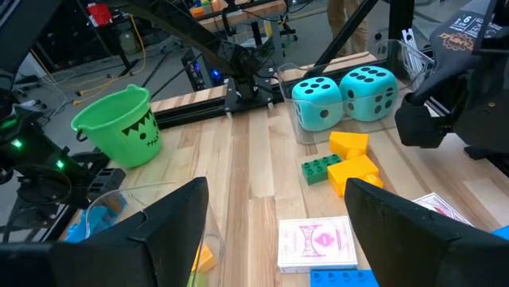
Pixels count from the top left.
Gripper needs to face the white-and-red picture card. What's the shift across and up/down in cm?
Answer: 6.6 centimeters to the right, 16.7 centimeters down
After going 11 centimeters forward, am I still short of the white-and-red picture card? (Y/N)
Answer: Y
